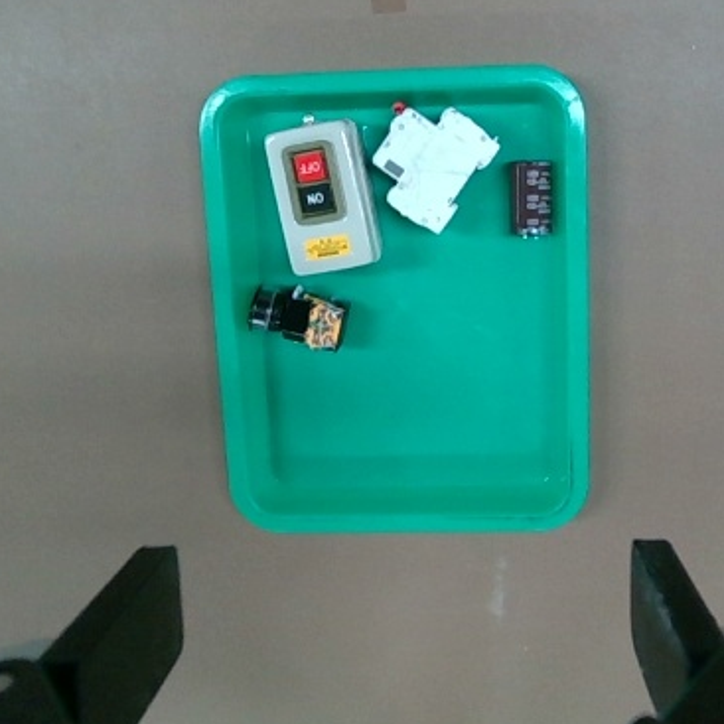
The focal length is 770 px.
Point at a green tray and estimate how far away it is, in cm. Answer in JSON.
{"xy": [444, 417], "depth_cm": 57.3}
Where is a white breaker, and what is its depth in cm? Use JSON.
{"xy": [433, 160], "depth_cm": 50.8}
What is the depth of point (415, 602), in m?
0.60
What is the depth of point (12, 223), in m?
0.57
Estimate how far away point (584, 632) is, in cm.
59.8
